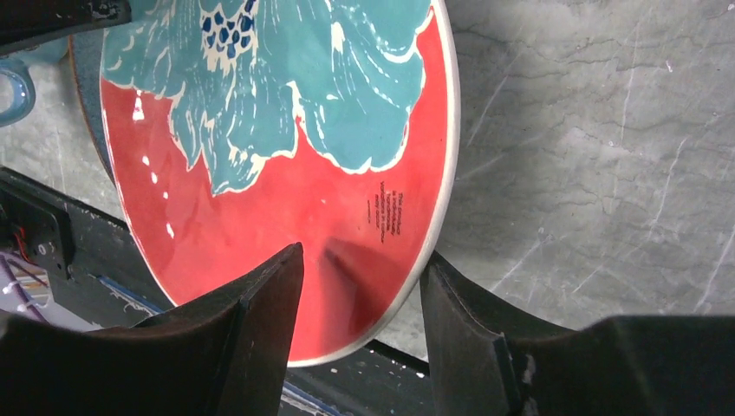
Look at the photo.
how much to nudge the hand left or right for the plate @ <282, 100>
Round it. Don't use digits.

left: four centimetres

Do you need to move left to be aligned with the blue mug?

yes

How far ahead, along the approach direction, is the blue mug from the gripper fingers? Round it. Don't use digits.

seventeen centimetres

